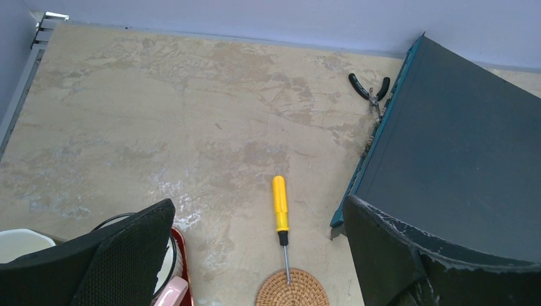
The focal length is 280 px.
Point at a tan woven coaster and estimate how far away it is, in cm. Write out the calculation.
Pixel: (303, 293)
Edge pixels: (261, 287), (322, 287)
Apparent size = 322 - 261 = 61 px
Actual size ~ 8.2 cm
Depth = focal length * actual size / apparent size = 280 * 8.2 / 61 = 37.6 cm
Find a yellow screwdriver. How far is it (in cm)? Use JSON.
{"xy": [279, 182], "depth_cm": 40.2}
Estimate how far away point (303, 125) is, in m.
0.468
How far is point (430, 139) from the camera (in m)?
0.448
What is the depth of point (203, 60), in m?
0.489
